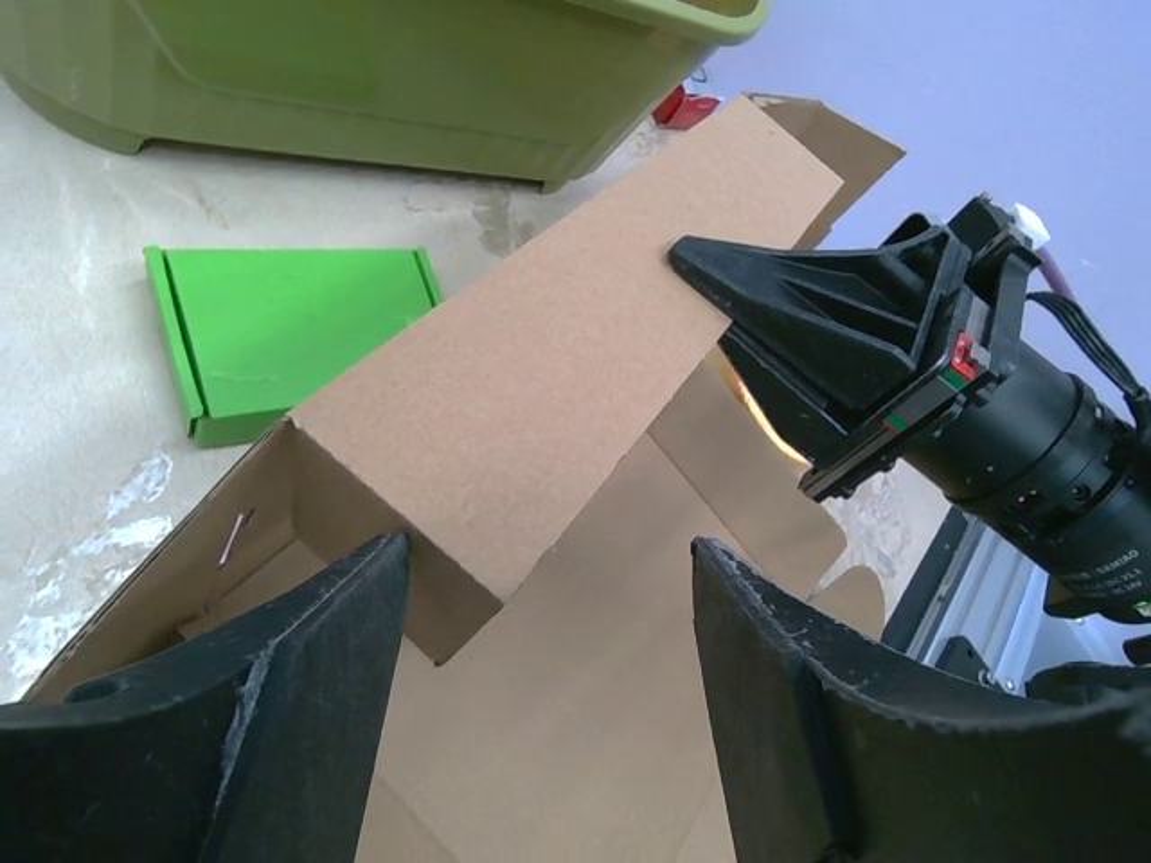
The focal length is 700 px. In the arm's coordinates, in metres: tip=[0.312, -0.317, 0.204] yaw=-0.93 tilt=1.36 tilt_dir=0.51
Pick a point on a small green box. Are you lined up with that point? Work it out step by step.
Small green box: at (265, 324)
Where the gripper would land if it went straight down: (531, 562)
Error right in the picture ≈ -0.058 m
Error up in the picture ≈ 0.142 m
Picture right, in the arm's axes = (cos(yaw), sin(yaw)) = (cos(-0.93), sin(-0.93)) = (0.598, -0.802)
Picture up, in the arm's axes = (-sin(yaw), cos(yaw)) = (0.802, 0.598)
Move = error right × picture right + error up × picture up = -0.058 × (0.598, -0.802) + 0.142 × (0.802, 0.598) = (0.079, 0.131) m
New position = tip + move = (0.312, -0.317) + (0.079, 0.131) = (0.391, -0.186) m
Distance to move = √(0.079² + 0.131²) = 0.153 m
Lined up (within 0.02 m)? 0.153 ≥ 0.02, so no
